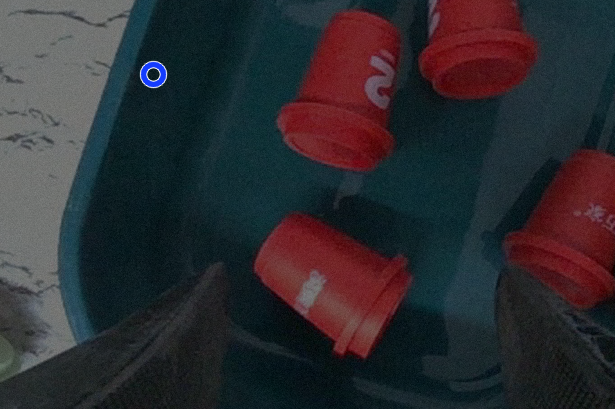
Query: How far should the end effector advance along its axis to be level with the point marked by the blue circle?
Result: The along-axis distance from the fingertips to the point marked by the blue circle works out to 2.6 in.
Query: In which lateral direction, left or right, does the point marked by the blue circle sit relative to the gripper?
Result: The side of the gripper that the point marked by the blue circle is on is the left.
